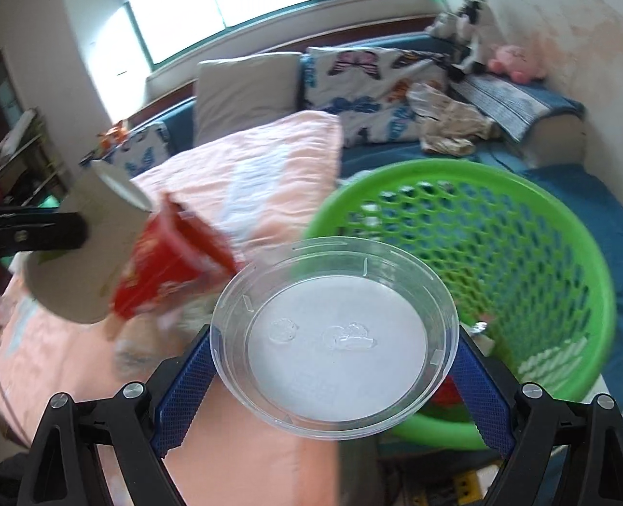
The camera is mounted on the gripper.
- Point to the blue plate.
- I don't see a blue plate.
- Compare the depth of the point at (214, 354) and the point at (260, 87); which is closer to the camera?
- The point at (214, 354)
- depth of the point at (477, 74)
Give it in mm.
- Approx. 854 millimeters
